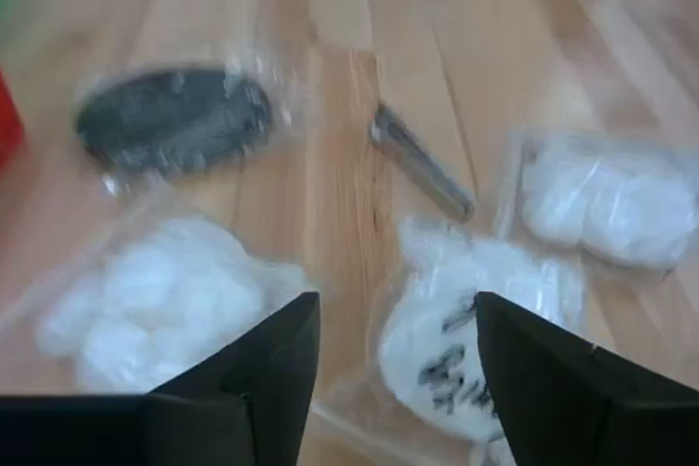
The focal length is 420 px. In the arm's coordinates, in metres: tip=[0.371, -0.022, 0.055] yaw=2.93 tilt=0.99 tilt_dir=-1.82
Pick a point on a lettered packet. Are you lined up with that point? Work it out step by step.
Lettered packet: pixel (454, 342)
Going straight down, the gripper lands at: (391, 363)
Gap right in the picture ≈ 0.020 m
Gap up in the picture ≈ 0.005 m
Picture right, in the arm's axes = (cos(yaw), sin(yaw)) = (cos(2.93), sin(2.93)) = (-0.978, 0.210)
Picture up, in the arm's axes = (-sin(yaw), cos(yaw)) = (-0.210, -0.978)
Move = gap right * picture right + gap up * picture up = 0.020 * (-0.978, 0.210) + 0.005 * (-0.210, -0.978) = (-0.021, -0.001) m
Goal = tip + move = (0.371, -0.022) + (-0.021, -0.001) = (0.350, -0.023) m
Length of the move = sqrt((-0.021)^2 + (-0.001)^2) = 0.021 m
Lined up (within 0.02 m)? 0.021 >= 0.02, so no
